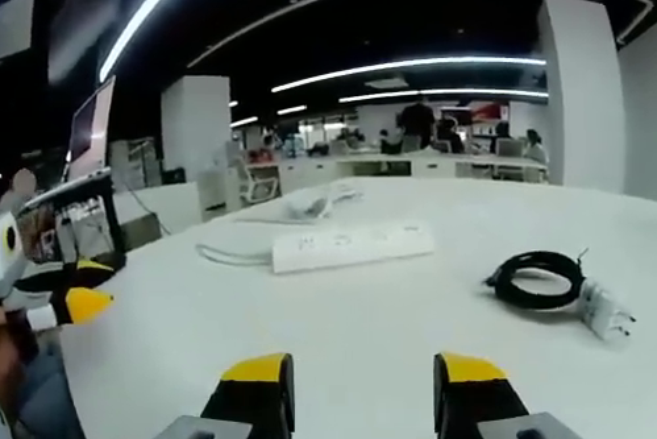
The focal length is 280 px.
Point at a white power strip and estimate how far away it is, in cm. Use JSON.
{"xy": [332, 247], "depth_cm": 32.9}
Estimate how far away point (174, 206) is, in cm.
173.1
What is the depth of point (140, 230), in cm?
150.0
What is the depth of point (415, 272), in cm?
30.8
